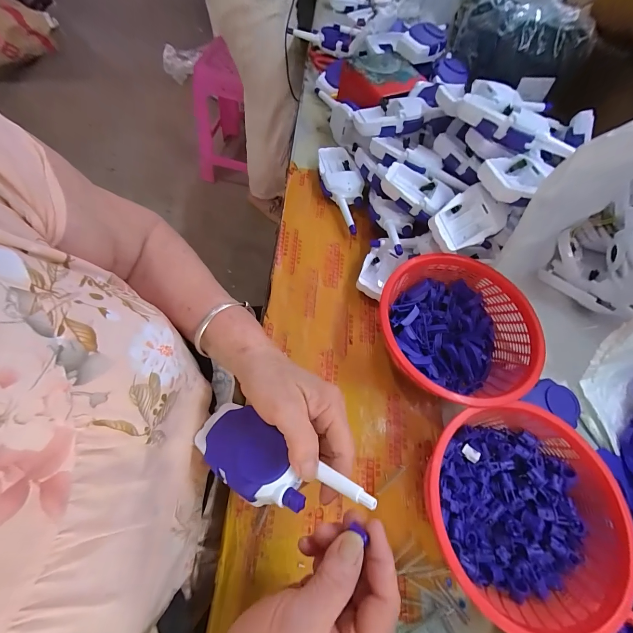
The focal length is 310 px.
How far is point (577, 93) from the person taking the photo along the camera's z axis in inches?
25.89

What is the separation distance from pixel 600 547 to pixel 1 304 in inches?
19.55

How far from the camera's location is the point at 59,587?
0.154 m

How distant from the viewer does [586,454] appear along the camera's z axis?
30.2cm

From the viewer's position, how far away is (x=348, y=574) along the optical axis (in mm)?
192

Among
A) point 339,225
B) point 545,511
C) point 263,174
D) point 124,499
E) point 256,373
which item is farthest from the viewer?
point 263,174

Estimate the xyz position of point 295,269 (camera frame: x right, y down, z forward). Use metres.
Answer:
(-0.030, -0.066, 0.438)

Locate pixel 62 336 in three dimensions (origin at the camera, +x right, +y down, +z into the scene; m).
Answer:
(-0.143, 0.012, 0.175)

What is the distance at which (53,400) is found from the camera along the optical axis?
16.6 centimetres

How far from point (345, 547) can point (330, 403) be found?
0.092 meters

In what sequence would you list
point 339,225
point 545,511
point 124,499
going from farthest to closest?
point 339,225
point 545,511
point 124,499

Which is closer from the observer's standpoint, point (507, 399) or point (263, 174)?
point (507, 399)

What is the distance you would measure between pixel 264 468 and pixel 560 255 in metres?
0.519

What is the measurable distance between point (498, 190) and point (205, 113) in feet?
4.224

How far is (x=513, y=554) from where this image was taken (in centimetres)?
29.3

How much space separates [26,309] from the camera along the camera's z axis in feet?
0.538

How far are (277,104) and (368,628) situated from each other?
3.872 feet

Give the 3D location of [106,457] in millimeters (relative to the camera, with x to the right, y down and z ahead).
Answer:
(-127, 85, 188)

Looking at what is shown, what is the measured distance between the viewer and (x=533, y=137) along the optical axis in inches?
14.48

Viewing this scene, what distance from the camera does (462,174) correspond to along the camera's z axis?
0.436 meters

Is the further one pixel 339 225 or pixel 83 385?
pixel 339 225

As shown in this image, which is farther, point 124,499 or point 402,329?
point 402,329

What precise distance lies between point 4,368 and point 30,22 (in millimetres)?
1845
